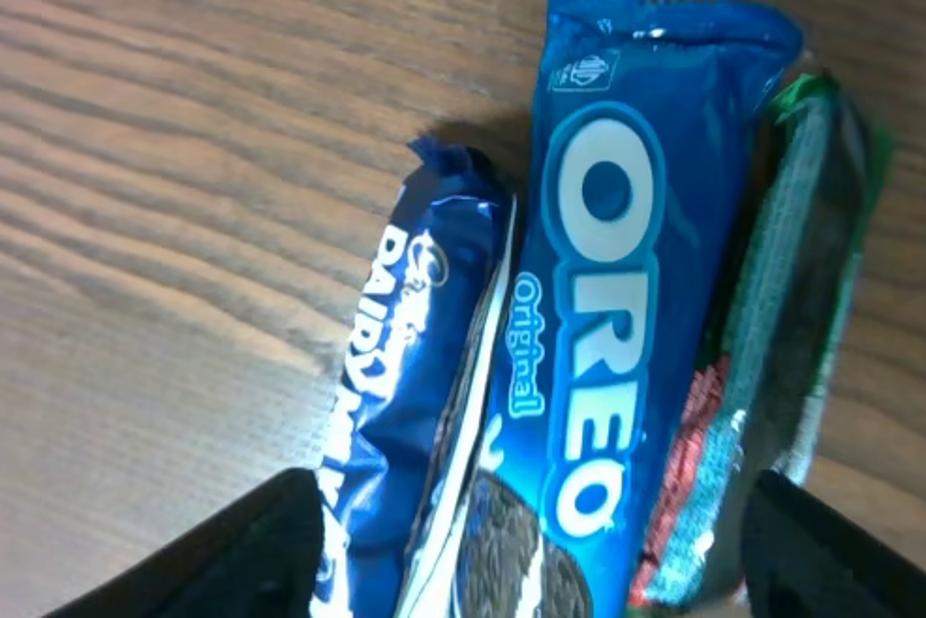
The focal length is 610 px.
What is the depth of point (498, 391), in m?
0.14
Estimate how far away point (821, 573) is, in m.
0.07
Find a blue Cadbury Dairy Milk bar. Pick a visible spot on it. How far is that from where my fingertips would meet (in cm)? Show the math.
Where the fingertips would meet: pixel (520, 502), depth ≈ 9.5 cm
Blue Cadbury Dairy Milk bar: pixel (402, 395), depth ≈ 14.9 cm
Ahead = object depth - fingertip depth = 14.9 - 9.5 = 5.4 cm
Right of the fingertips ≈ -2.9 cm
Down from the fingertips ≈ -0.7 cm
Straight-line distance = √(ahead² + right² + down²) = √(5.4² + (-2.9)² + (-0.7)²) = 6.2 cm
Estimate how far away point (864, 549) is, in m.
0.07
